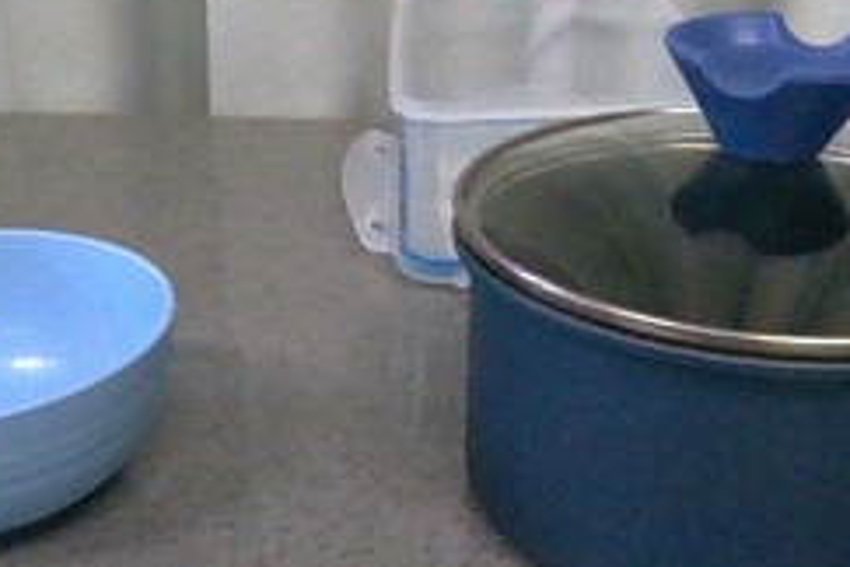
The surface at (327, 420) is 0 inches above the table.
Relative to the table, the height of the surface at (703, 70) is 5 inches.
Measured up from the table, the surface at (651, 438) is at 2 inches.
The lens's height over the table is 9 inches.
